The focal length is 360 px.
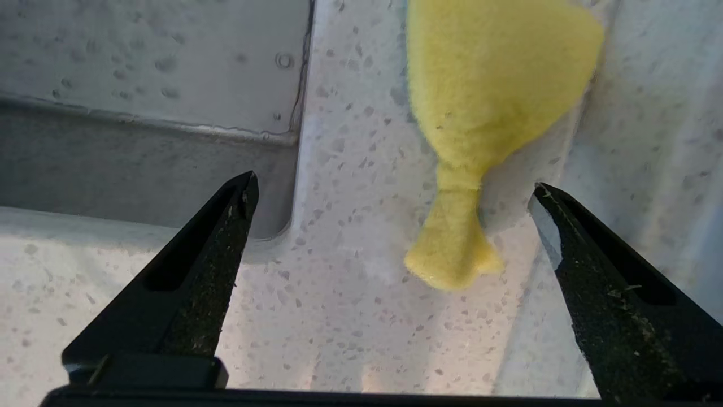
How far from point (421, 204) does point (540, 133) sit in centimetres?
4.8

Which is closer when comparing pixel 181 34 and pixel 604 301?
pixel 604 301

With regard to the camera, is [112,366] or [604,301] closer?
[112,366]

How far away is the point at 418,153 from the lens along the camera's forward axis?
0.134m

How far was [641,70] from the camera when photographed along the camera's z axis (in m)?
0.114

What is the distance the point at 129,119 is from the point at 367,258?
29.8 centimetres

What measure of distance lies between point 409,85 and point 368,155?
2.8 cm

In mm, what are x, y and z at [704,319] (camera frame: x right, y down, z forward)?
(67, 22, 70)

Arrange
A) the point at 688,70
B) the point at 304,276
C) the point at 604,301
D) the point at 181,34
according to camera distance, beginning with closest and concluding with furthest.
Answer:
the point at 604,301, the point at 688,70, the point at 304,276, the point at 181,34

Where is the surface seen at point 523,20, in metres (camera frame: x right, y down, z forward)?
(0.051, -0.059, 0.114)

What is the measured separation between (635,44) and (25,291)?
0.235 meters

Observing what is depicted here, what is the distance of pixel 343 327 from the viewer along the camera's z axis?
152 mm

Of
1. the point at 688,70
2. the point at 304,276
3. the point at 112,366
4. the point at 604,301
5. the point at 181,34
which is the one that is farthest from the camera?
the point at 181,34

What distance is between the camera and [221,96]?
33.0 centimetres

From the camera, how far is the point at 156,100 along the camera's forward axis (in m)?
0.327

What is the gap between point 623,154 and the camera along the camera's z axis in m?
0.117

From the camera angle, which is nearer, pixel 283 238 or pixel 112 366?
pixel 112 366

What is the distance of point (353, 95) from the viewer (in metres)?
0.126

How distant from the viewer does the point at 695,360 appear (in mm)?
63

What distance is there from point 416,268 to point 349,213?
0.033 metres

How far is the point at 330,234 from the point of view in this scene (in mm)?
140

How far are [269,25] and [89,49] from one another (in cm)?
15.8

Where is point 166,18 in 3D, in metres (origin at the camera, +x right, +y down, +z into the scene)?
(-0.170, -0.163, 0.312)
